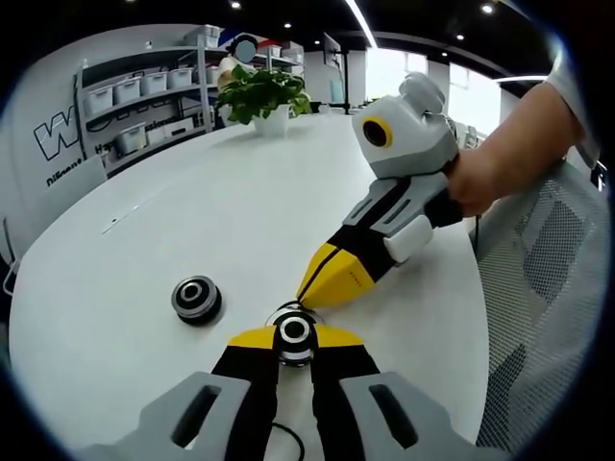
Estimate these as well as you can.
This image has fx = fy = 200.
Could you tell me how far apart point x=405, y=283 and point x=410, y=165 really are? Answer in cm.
10.7 cm
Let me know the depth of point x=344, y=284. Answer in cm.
12.2 cm
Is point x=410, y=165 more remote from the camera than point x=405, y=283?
no
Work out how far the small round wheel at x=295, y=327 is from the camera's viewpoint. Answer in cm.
12.8 cm
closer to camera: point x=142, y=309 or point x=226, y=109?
point x=142, y=309
